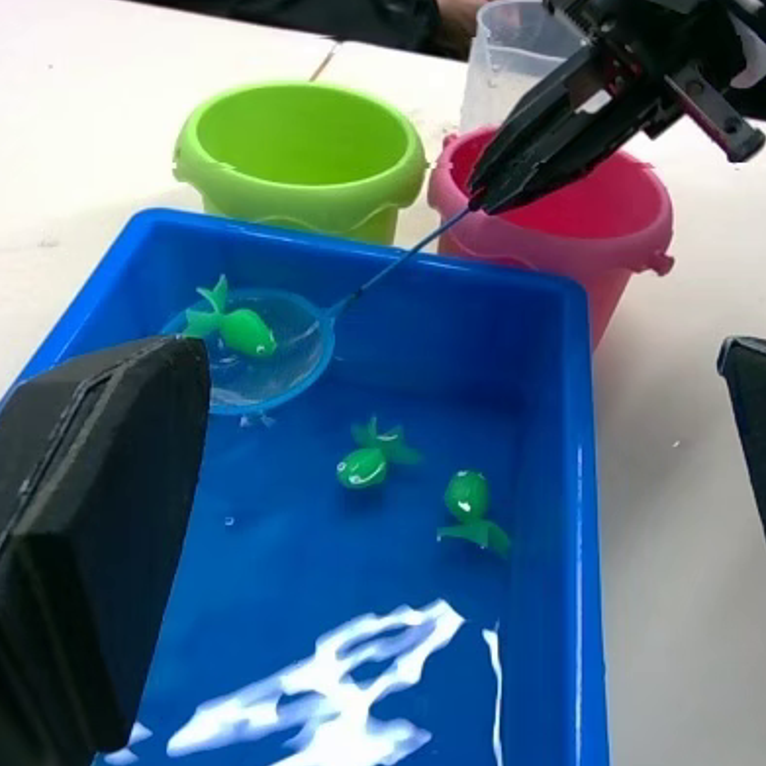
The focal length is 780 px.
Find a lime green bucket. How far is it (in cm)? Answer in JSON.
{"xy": [292, 155], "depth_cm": 40.5}
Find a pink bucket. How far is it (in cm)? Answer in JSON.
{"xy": [594, 243], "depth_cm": 31.2}
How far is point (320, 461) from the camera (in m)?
0.316
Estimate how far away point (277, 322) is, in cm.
32.8
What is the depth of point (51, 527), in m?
0.058
